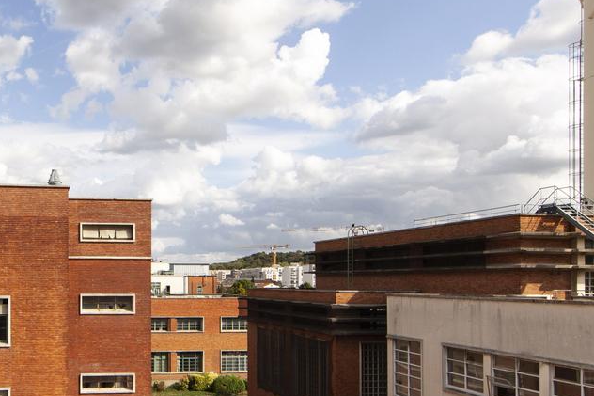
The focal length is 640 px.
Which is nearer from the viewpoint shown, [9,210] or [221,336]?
[9,210]

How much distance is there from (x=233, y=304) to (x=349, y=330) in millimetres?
35377

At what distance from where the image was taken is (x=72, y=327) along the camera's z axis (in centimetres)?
3061

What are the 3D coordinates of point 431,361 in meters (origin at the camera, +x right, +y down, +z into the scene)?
(5.60, 7.21, 29.17)

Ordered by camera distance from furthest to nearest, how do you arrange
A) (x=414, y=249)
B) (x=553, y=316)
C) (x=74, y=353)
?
(x=414, y=249), (x=74, y=353), (x=553, y=316)

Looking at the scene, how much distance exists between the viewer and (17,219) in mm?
25733

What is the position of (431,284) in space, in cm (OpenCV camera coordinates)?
(699, 486, 3692)

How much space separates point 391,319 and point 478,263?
5.08 metres

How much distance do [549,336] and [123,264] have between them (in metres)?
19.1

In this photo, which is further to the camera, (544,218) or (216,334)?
(216,334)

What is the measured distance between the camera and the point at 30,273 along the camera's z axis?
84.4ft

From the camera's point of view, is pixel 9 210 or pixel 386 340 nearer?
pixel 9 210

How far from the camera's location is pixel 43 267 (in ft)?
85.0

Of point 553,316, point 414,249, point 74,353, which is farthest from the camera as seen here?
point 414,249

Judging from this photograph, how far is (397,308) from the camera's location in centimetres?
3196

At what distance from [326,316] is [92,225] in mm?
13680

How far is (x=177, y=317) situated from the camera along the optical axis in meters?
66.3

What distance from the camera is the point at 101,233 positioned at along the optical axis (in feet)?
105

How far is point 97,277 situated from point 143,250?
279cm

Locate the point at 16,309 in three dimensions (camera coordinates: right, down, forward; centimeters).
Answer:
(-1199, 481, 2533)

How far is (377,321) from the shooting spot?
35.2 m

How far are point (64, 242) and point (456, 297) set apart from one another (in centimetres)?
1666

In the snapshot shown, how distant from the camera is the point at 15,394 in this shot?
24811mm
